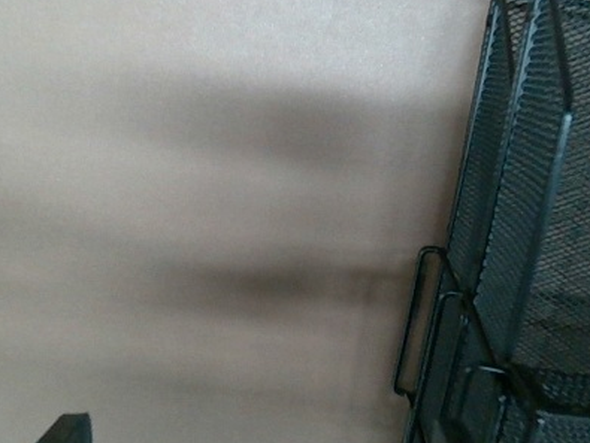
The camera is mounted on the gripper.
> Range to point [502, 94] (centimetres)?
approx. 25.2 cm
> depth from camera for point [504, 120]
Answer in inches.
approx. 9.5 in
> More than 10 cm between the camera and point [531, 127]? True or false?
true
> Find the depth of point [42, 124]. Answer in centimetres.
approx. 30.8 cm
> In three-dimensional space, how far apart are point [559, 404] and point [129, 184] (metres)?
approx. 0.234 m
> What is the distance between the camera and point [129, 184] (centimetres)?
approx. 31.4 cm
